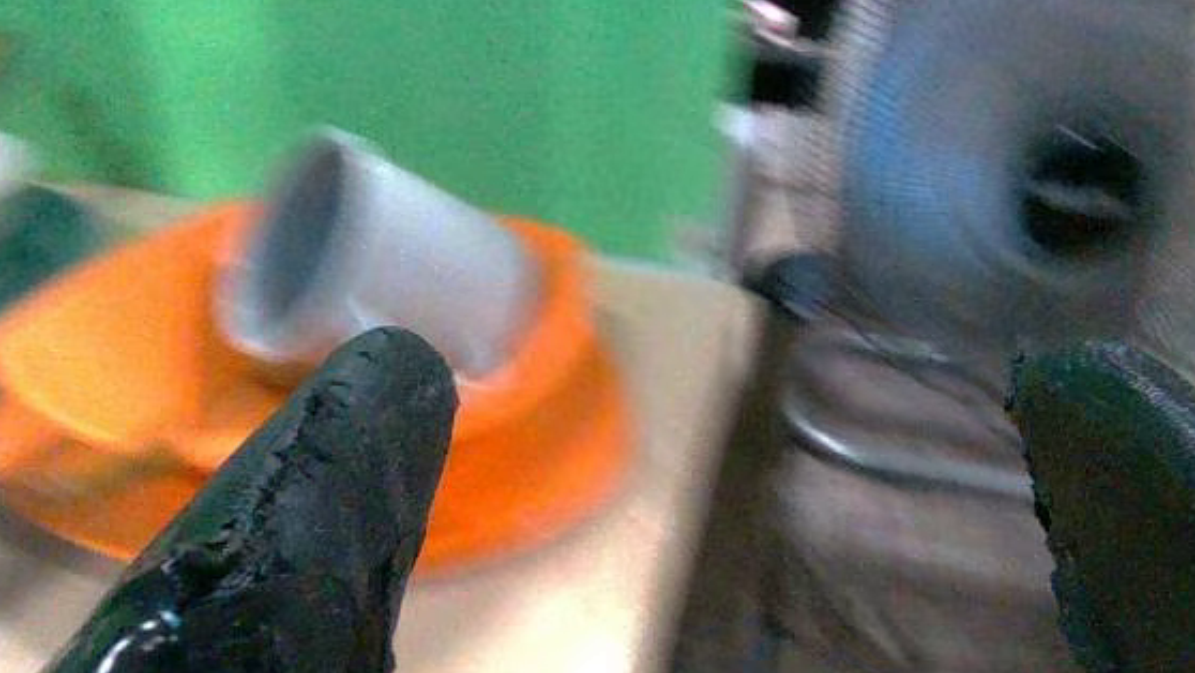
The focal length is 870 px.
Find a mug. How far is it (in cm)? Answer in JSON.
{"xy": [377, 253], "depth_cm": 28.8}
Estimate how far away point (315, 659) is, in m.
0.066
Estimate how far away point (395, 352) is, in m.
0.090
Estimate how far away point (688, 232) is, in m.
0.460
